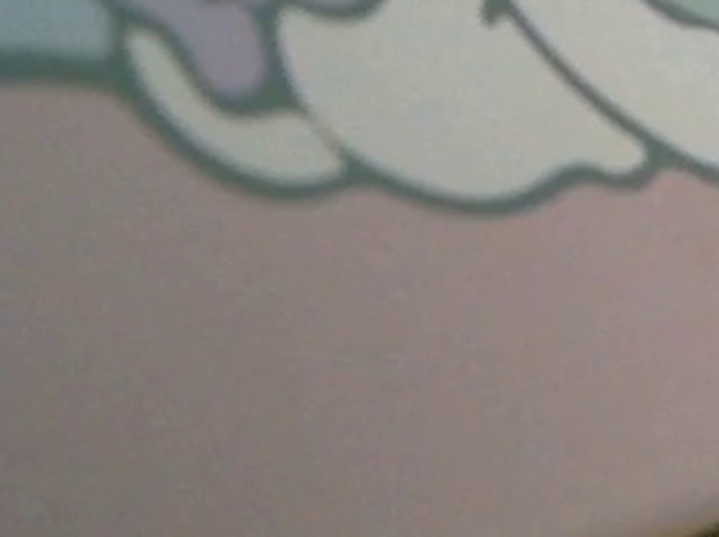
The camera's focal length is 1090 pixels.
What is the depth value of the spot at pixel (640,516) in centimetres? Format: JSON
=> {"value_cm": 5.5}
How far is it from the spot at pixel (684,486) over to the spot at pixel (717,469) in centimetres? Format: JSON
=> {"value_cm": 0.3}
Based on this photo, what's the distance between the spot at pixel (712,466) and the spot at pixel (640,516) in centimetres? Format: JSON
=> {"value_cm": 0.6}
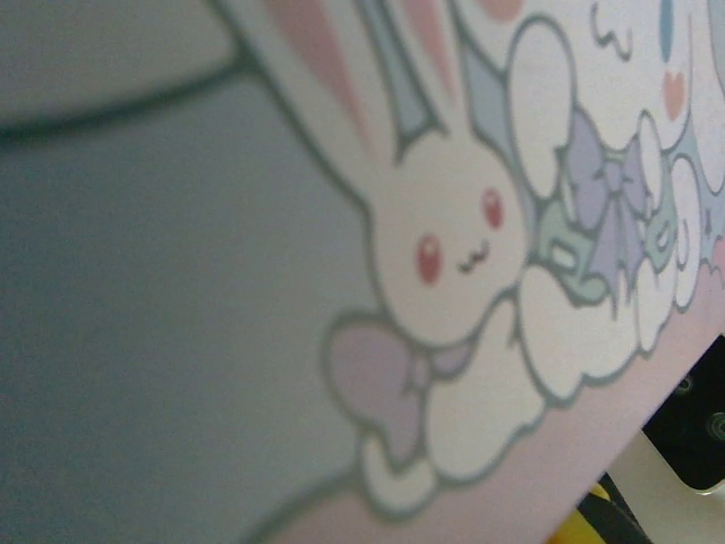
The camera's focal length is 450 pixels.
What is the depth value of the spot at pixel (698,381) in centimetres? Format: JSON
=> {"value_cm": 14.3}
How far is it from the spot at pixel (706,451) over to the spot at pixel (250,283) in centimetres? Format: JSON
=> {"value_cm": 16.3}
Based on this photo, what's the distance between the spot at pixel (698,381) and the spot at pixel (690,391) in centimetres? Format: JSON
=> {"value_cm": 0.4}
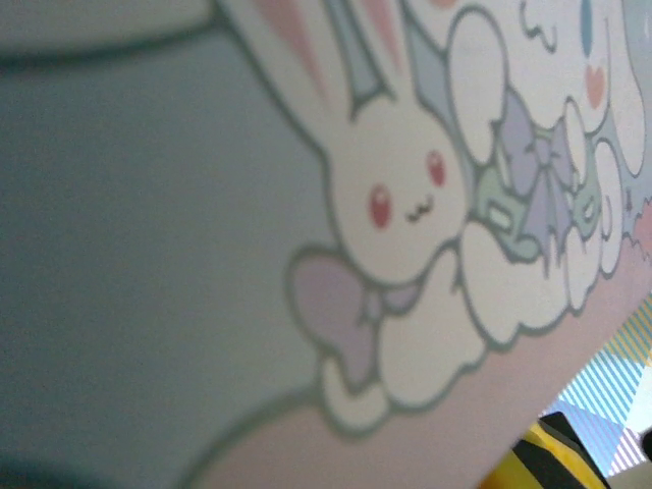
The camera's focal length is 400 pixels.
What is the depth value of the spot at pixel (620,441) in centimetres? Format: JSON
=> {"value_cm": 52.9}
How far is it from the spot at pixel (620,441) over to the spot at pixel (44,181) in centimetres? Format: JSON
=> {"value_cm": 70.6}
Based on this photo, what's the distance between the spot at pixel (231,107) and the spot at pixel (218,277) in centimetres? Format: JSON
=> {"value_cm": 1.5}
